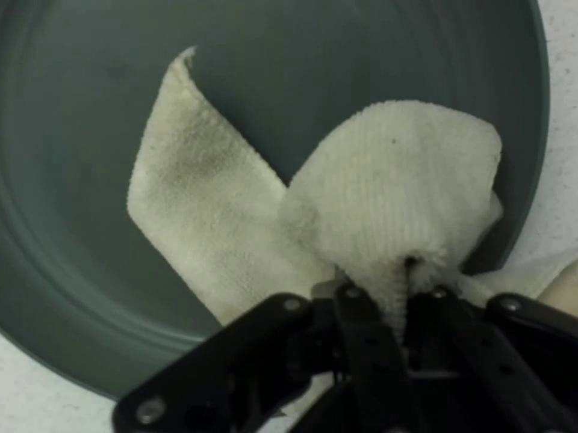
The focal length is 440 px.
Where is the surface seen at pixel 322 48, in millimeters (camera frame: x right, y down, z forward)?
(14, -71, 186)

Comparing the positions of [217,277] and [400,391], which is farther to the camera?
[217,277]

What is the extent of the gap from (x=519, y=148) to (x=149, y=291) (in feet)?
0.580

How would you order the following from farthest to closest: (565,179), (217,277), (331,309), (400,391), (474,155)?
1. (565,179)
2. (217,277)
3. (474,155)
4. (331,309)
5. (400,391)

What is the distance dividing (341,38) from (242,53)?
4.2 cm

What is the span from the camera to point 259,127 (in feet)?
0.644

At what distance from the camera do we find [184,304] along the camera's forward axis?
0.219 meters

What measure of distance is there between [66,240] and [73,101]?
0.214 feet

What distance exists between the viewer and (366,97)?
19.1 cm

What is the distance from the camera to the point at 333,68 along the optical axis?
0.618 ft

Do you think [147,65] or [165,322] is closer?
[147,65]

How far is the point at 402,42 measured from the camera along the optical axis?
0.601ft

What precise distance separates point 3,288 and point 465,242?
19.2cm

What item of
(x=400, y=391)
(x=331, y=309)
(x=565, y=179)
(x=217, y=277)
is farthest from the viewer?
(x=565, y=179)

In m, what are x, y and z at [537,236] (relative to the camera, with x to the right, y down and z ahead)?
(0.120, 0.010, 0.215)

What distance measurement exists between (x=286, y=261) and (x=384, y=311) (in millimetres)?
56

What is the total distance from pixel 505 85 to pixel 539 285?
78 mm

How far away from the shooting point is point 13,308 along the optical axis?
0.634 ft

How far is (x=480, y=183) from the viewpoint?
0.162 metres

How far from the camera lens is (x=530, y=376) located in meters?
0.087

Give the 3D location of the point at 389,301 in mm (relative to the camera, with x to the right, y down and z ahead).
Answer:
(31, 26, 137)

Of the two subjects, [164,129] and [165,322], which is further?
[165,322]

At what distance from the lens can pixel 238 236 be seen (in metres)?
0.187
